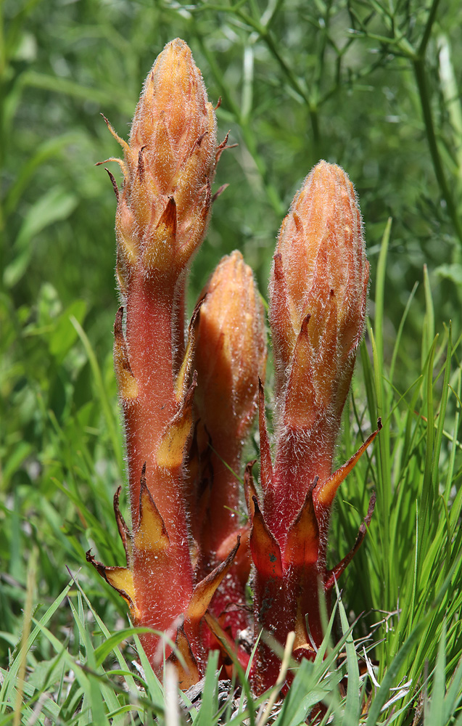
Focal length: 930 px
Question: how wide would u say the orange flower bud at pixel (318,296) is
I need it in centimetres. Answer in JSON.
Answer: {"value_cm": 2.9}

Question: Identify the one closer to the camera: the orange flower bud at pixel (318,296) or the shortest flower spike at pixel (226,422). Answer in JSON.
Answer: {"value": "orange flower bud"}

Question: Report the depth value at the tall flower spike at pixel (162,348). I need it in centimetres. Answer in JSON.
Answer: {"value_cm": 28.8}

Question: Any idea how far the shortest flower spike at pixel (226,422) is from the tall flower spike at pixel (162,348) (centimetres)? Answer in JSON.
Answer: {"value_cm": 4.7}

